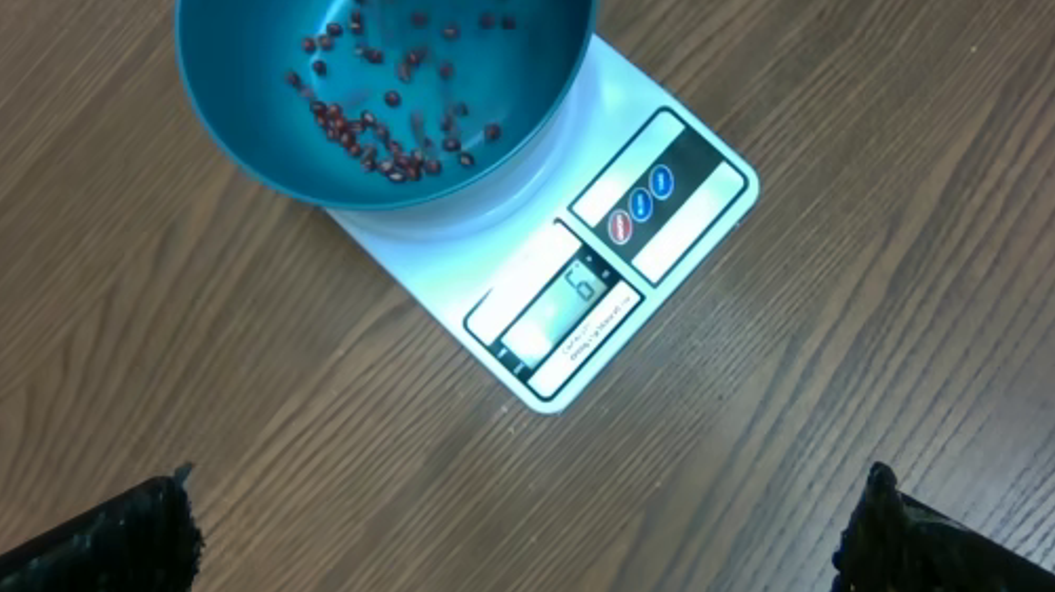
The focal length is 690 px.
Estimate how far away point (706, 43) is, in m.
0.348
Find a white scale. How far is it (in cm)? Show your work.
Pixel: (544, 255)
Edge pixels: (439, 319), (660, 87)
Size in pixels = sqrt((660 - 439)**2 + (319 - 87)**2) = 320 px
Physical size ~ 15.2 cm
Depth = focal length * physical size / size in pixels = 690 * 15.2 / 320 = 32.8 cm
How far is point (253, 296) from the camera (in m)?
0.358
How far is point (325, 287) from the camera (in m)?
0.353
